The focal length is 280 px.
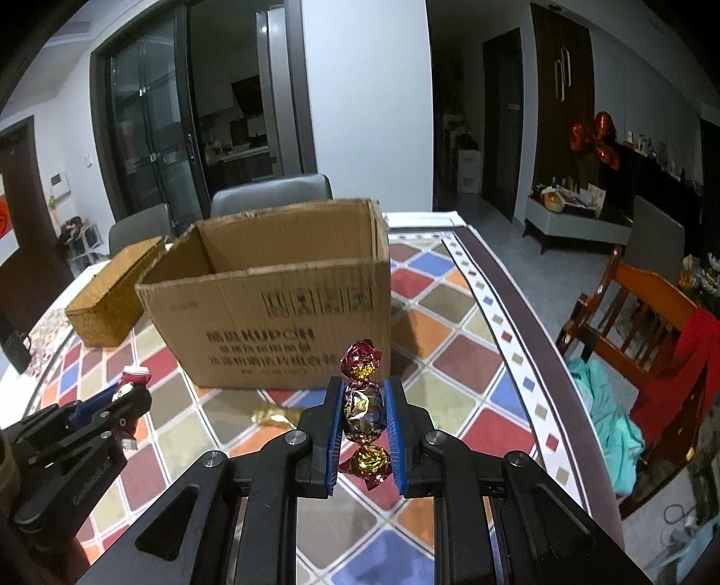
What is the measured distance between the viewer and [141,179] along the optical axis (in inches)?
50.01

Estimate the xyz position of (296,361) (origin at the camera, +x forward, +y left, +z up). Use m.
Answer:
(0.245, 0.061, -0.047)

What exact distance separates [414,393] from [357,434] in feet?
0.596

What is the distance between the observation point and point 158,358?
0.323 m

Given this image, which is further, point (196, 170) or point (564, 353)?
point (196, 170)

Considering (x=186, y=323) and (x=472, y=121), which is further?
(x=472, y=121)

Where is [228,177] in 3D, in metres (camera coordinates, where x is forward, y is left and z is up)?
(2.949, 1.723, 1.681)

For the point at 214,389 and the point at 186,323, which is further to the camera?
the point at 214,389

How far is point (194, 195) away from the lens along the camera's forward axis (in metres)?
1.405

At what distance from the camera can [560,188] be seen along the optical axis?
5.462 feet

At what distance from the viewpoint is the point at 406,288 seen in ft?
1.348

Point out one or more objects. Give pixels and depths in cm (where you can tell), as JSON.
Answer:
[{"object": "wooden chair", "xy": [639, 325]}, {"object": "red-and-gold foil candy", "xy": [363, 404], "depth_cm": 10.2}]

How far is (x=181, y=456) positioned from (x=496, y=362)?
362 mm

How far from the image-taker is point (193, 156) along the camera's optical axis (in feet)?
3.982

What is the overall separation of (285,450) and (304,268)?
13.3 centimetres

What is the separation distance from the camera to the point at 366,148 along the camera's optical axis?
1190 mm

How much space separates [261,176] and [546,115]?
3.130 meters

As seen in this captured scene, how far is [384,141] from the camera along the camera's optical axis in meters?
1.167
